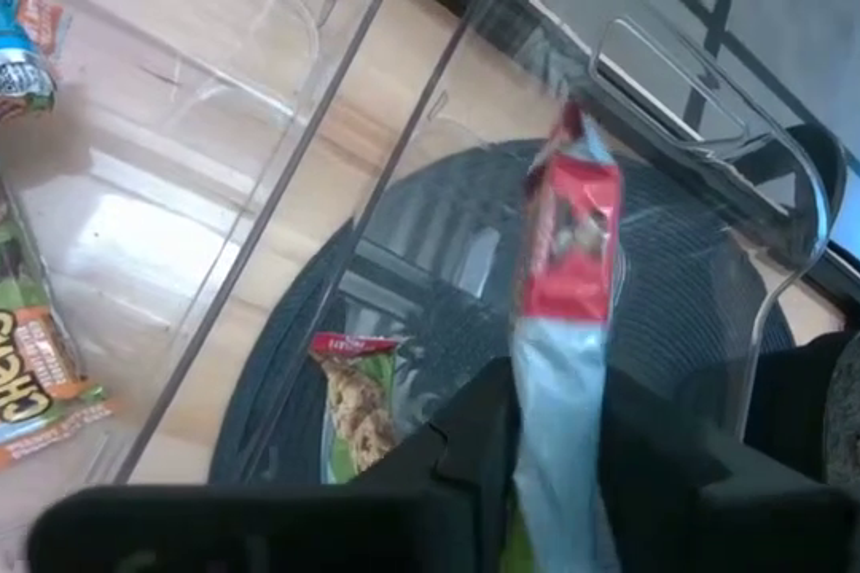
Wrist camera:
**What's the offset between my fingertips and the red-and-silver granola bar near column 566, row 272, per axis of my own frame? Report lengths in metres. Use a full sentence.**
The fingertips will meet the red-and-silver granola bar near column 566, row 272 after a gripper-frame move of 0.000 m to the right, 0.028 m up and 0.015 m back.

